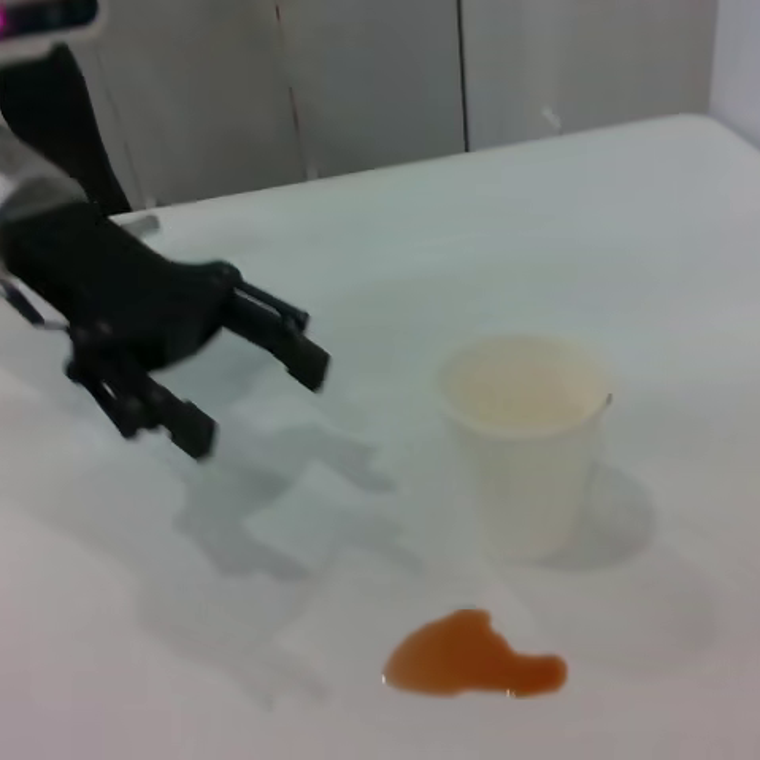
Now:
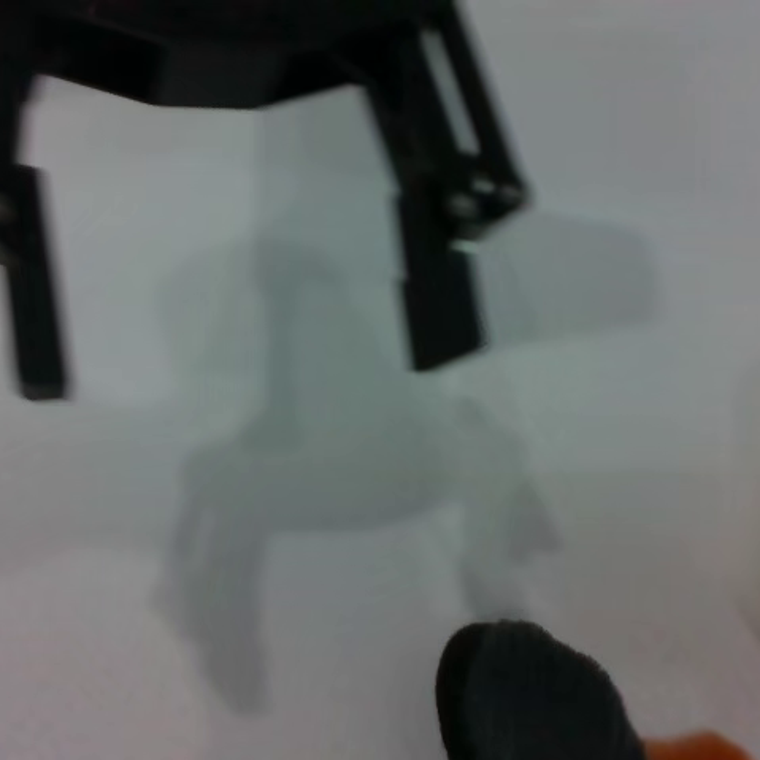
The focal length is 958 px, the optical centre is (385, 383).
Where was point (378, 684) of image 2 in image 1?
[295, 641]
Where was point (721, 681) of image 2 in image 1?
[491, 578]
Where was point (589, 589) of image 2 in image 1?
[408, 557]
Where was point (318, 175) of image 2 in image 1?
[190, 386]
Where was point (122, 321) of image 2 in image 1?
[89, 505]
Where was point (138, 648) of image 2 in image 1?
[150, 667]
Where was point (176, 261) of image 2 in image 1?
[113, 461]
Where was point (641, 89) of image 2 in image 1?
[386, 274]
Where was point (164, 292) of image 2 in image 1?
[110, 481]
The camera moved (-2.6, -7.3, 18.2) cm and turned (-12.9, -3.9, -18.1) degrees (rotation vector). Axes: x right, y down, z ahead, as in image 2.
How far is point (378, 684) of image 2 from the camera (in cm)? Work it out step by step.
In image 1: (295, 641)
Lens distortion: small
Without the rotation = (295, 641) rotated by (12.9, 3.9, 18.1) degrees = (322, 393)
Disparity in y = 393 - 684 = -291 px
Pixels from centre = 393 - 383 = 10 px
Depth = (focal length * move down - pixels from centre * move ahead) / disparity = (958 * (-7.3) - 10 * 18.2) / (-291) = (-6993.4 - 182) / (-291) = -7175.4 / (-291) = 24.7 cm
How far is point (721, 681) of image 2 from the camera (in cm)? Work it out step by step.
In image 1: (491, 578)
Lens distortion: small
Without the rotation = (491, 578) rotated by (12.9, 3.9, 18.1) degrees = (522, 397)
Disparity in y = 397 - 681 = -284 px
Pixels from centre = 397 - 383 = 14 px
Depth = (focal length * move down - pixels from centre * move ahead) / disparity = (958 * (-7.3) - 14 * 18.2) / (-284) = (-6993.4 - 254.8) / (-284) = -7248.2 / (-284) = 25.5 cm
